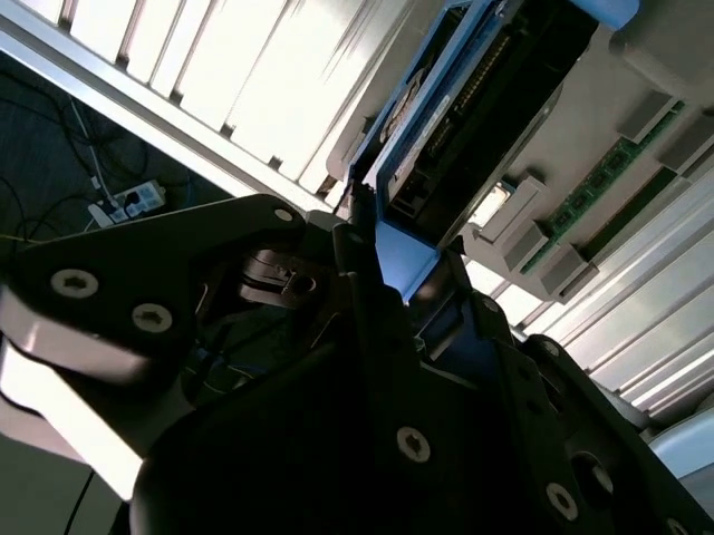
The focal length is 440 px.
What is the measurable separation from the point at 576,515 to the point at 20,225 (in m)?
1.59

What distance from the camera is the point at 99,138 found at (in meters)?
1.15

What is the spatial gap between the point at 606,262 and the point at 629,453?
0.900 feet

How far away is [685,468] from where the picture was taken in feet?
1.25

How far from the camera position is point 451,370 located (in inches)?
4.39

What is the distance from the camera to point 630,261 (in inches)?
12.94

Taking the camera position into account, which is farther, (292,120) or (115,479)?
(292,120)

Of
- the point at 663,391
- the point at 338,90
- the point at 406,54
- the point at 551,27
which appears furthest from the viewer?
the point at 663,391

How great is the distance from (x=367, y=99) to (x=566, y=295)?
194 mm

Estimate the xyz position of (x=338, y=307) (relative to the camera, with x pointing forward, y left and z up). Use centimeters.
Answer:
(9.2, 0.3, -0.9)

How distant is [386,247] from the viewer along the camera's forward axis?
0.438 feet

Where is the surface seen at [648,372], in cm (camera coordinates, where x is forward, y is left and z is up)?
(37.9, -25.5, -9.3)

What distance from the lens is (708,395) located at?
15.08 inches

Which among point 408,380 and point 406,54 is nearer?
point 408,380

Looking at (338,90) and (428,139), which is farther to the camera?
(338,90)

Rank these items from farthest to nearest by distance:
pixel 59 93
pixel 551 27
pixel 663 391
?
pixel 59 93, pixel 663 391, pixel 551 27

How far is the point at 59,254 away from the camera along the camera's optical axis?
0.07 meters

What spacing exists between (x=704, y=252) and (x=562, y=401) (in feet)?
0.98

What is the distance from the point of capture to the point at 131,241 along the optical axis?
0.260 ft

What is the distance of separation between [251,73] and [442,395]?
264 millimetres

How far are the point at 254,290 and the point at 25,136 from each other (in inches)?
54.84

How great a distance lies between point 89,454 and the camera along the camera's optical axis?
0.211ft

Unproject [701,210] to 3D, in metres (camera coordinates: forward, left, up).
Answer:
(0.305, -0.242, 0.039)
